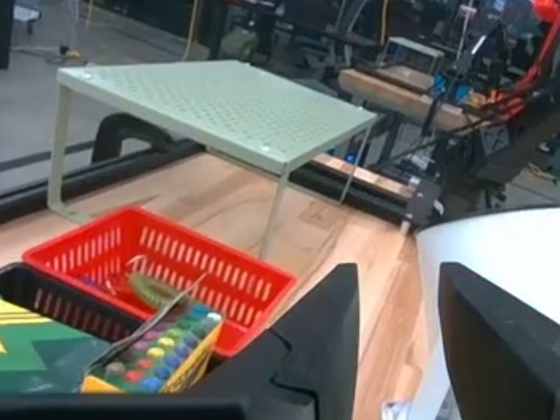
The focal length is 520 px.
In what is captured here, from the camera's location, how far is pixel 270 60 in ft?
16.228

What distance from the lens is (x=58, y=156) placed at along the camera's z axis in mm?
506

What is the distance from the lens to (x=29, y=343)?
26.4 centimetres

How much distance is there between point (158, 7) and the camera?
502.4cm

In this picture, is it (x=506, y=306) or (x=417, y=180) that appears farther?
(x=417, y=180)

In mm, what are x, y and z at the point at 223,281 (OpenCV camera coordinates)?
(-44, 58, 439)

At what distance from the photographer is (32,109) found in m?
3.126

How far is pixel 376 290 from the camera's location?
53.7cm

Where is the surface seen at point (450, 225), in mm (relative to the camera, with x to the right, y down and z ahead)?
(96, 9, 283)

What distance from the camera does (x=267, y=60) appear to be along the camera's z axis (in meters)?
4.951

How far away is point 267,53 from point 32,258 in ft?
15.764

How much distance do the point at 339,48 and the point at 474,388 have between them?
4745mm

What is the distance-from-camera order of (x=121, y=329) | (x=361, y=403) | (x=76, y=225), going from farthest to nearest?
(x=76, y=225) → (x=361, y=403) → (x=121, y=329)

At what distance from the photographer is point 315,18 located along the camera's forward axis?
449.1cm

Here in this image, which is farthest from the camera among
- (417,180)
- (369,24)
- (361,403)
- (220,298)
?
(369,24)

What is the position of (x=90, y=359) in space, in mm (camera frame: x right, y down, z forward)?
(-88, 71, 264)

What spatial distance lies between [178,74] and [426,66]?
6.809ft

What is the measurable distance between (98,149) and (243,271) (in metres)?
0.338

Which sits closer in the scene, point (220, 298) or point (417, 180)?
point (220, 298)

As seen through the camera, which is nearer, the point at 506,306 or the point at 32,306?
the point at 506,306

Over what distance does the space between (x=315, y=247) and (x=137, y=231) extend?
0.708 feet

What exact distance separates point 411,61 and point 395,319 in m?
2.164

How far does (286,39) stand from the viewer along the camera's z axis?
190.69 inches
